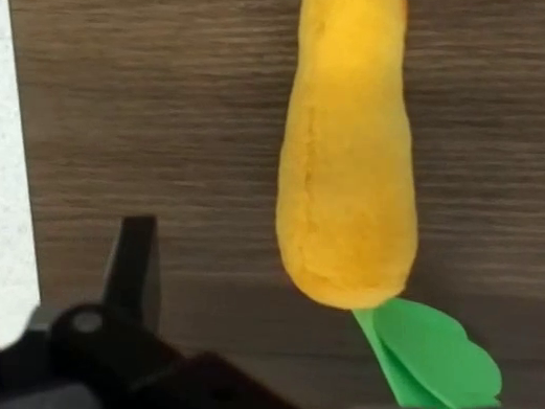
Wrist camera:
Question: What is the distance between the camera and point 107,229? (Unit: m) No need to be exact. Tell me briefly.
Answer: The camera is 0.25m from point 107,229.

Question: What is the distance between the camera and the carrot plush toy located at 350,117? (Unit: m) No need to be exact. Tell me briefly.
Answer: The camera is 0.18m from the carrot plush toy located at 350,117.

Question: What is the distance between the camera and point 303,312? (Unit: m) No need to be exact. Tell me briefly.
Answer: The camera is 0.26m from point 303,312.

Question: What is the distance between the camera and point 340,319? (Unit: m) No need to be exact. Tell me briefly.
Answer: The camera is 0.26m from point 340,319.

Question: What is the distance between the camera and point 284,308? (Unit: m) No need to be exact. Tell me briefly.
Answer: The camera is 0.26m from point 284,308.

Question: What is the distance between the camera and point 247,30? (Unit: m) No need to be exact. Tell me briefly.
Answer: The camera is 0.22m from point 247,30.

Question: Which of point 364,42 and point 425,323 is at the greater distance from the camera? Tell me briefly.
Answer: Point 425,323 is farther.

